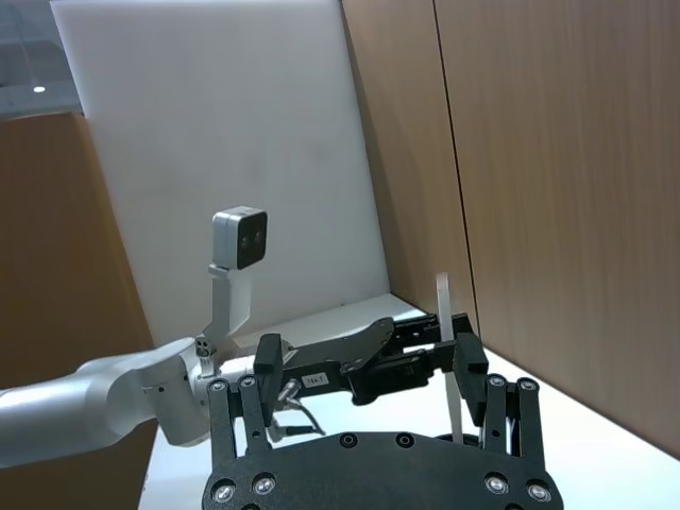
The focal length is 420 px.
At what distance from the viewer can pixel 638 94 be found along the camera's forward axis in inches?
13.25

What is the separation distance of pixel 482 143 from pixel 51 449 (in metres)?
0.56

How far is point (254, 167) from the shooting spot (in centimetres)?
85.9

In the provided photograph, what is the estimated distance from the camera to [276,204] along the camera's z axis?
888 millimetres

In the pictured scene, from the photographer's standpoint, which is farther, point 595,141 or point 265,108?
point 265,108

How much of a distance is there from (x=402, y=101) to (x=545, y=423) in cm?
53.3

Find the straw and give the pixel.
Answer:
(444, 308)

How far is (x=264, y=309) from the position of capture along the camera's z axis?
0.93 meters

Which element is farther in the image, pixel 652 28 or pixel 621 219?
pixel 621 219

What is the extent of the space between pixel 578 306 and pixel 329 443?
0.43 meters

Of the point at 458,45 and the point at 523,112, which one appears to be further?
the point at 458,45

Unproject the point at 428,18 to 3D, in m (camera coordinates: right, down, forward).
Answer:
(0.122, -0.332, 0.582)

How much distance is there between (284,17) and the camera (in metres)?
0.82

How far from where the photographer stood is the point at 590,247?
1.388 feet

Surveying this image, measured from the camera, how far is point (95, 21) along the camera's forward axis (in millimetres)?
736

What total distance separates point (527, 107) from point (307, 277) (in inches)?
23.62

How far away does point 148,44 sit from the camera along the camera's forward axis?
764 mm

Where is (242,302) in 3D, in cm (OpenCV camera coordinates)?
(-8.1, 3.9, 34.3)
